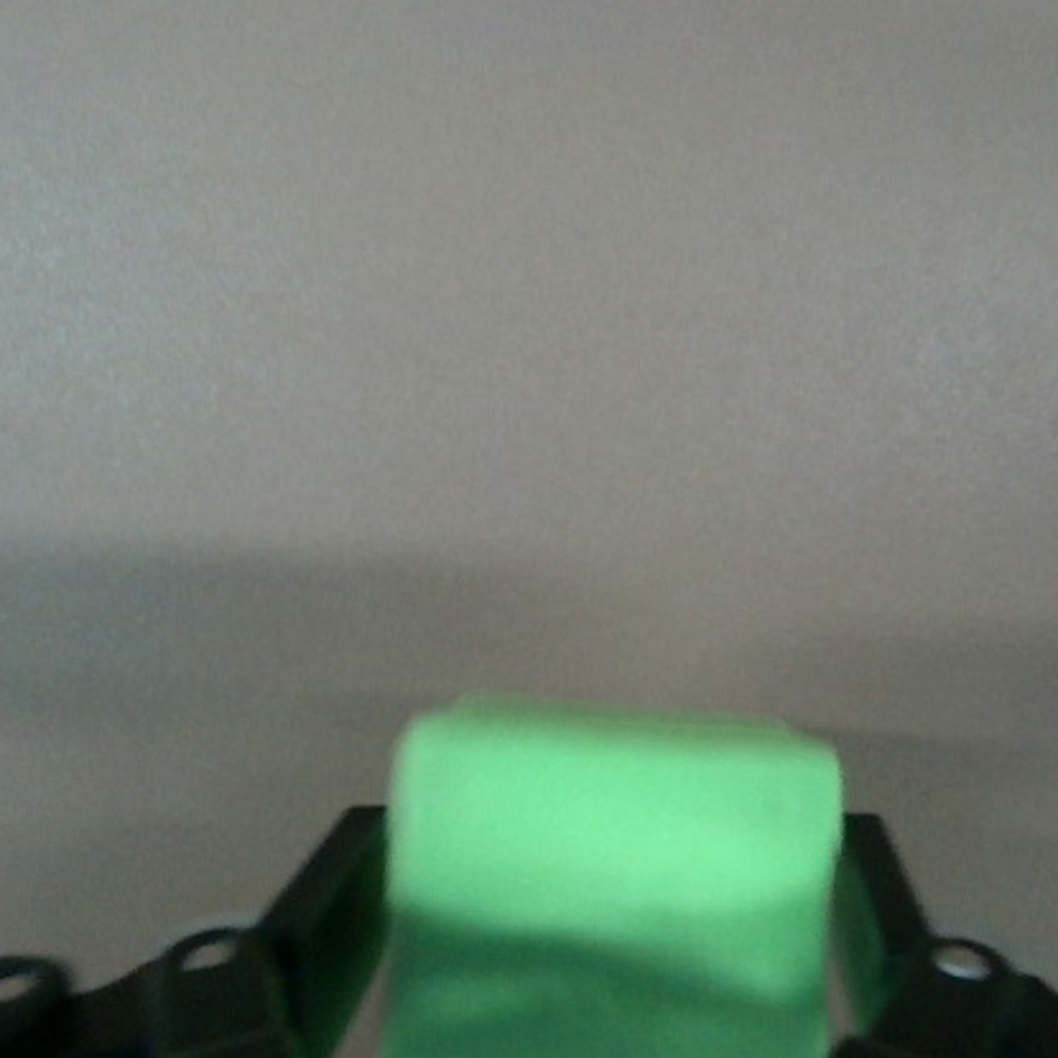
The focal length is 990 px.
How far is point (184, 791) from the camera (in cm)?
19.0
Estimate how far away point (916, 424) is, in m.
0.20
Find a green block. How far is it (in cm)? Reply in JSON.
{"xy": [613, 873], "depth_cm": 13.4}
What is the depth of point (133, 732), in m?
0.19
